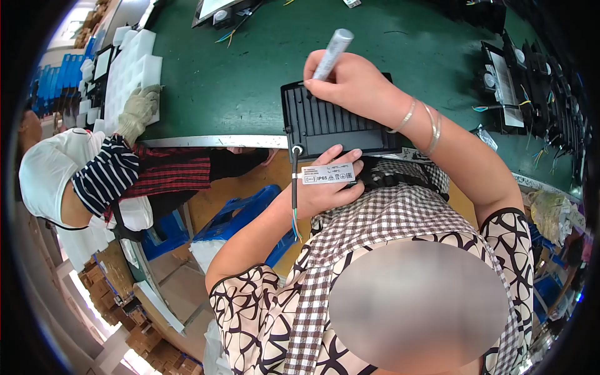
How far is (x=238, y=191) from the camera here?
1.358 m

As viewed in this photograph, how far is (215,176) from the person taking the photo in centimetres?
72.5

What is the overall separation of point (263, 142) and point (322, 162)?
4.74 inches

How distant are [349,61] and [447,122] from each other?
129mm

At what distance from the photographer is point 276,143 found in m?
0.322

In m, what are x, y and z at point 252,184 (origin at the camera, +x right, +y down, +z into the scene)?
(-0.367, -0.019, 1.265)

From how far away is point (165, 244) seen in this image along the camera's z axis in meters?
1.212

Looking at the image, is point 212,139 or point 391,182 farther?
point 212,139

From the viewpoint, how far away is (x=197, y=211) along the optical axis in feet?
4.902

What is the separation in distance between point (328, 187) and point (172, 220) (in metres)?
1.555

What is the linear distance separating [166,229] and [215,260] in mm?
1330

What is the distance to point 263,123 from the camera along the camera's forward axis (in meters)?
0.326

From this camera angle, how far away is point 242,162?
2.742 feet

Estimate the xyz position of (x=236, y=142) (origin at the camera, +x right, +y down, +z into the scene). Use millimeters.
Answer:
(-130, -84, 336)

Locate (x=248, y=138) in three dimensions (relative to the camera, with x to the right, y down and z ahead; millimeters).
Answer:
(-106, -89, 331)

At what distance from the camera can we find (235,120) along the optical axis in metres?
0.332

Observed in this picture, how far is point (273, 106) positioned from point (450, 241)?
326mm

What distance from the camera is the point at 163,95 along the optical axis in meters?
0.355

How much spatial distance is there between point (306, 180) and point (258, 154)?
0.706 m
